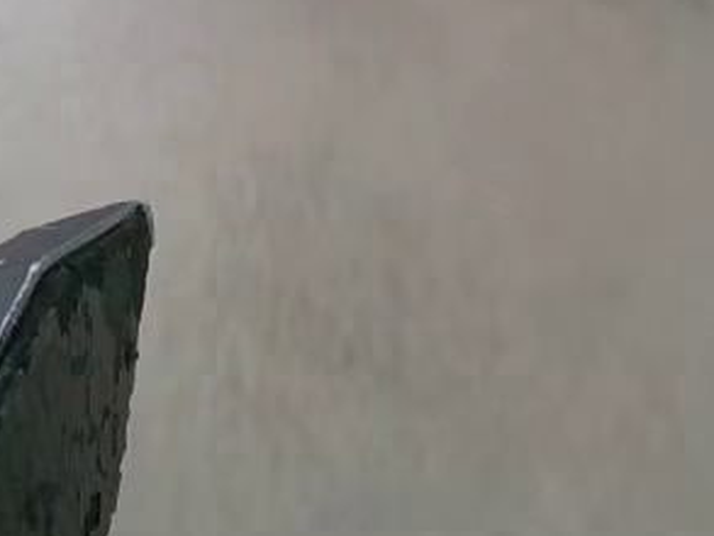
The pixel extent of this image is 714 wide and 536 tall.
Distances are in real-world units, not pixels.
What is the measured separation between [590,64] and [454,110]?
38 millimetres

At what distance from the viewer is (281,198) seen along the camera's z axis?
0.184m

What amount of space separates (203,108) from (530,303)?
0.246ft

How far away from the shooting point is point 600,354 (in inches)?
6.93

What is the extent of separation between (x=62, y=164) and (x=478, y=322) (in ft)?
0.272

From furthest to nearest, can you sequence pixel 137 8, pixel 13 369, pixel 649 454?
pixel 137 8
pixel 649 454
pixel 13 369

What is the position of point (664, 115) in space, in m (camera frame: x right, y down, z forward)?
(0.069, -0.034, 0.211)

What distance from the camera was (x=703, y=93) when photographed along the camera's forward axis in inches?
8.54

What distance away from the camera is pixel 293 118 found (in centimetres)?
19.5

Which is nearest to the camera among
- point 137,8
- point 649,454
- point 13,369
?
point 13,369

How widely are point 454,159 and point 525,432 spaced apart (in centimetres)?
5.9

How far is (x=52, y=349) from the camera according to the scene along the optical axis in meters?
0.074

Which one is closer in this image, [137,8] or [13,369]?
[13,369]

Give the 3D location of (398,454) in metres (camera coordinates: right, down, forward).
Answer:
(0.007, 0.030, 0.161)

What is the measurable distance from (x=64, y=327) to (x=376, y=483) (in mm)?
91

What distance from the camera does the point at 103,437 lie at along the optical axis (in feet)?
0.283

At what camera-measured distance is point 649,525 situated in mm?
159

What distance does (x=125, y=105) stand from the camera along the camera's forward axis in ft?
0.621

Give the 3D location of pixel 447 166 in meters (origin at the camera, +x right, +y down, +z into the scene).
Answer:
(0.018, -0.021, 0.194)

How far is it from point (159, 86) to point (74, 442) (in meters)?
0.127

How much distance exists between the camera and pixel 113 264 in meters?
0.090

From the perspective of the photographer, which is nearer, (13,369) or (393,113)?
(13,369)
